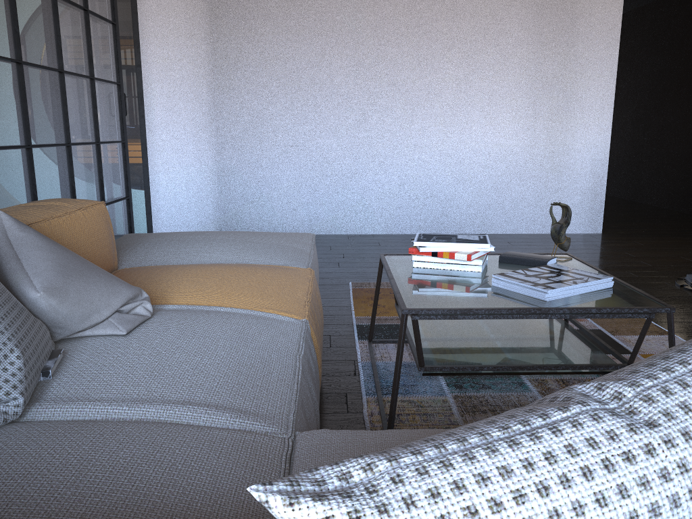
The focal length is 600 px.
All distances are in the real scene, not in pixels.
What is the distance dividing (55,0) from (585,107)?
4.05 metres

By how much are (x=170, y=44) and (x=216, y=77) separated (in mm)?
441

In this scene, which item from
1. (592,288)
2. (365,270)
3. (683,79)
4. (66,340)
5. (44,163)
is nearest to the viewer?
(66,340)

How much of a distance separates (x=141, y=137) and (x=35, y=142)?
2263 mm

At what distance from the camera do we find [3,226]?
152 centimetres

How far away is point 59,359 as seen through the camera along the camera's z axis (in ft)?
4.07

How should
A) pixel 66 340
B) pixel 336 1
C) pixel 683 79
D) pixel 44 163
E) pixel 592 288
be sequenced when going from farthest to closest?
pixel 683 79, pixel 336 1, pixel 44 163, pixel 592 288, pixel 66 340

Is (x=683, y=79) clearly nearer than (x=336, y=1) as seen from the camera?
No

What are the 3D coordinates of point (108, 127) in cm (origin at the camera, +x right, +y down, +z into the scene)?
(-150, -86, 378)

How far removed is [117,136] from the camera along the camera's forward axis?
12.9 ft

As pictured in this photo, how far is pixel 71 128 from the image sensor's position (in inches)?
128

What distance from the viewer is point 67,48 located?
321 cm

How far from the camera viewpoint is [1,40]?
8.39 ft

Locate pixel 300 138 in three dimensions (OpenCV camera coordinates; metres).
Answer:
(-0.39, -1.06, 5.07)

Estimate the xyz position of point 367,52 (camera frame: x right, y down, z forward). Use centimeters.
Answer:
(18, -174, 494)

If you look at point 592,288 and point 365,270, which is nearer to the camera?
point 592,288

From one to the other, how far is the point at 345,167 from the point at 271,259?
2775 millimetres

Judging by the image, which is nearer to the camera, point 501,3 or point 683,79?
point 501,3

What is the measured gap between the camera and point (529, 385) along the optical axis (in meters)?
2.12

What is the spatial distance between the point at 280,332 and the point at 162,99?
3.99 m

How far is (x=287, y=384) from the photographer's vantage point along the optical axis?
127 cm

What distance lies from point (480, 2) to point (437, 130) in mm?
1066

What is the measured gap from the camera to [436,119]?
5.07m
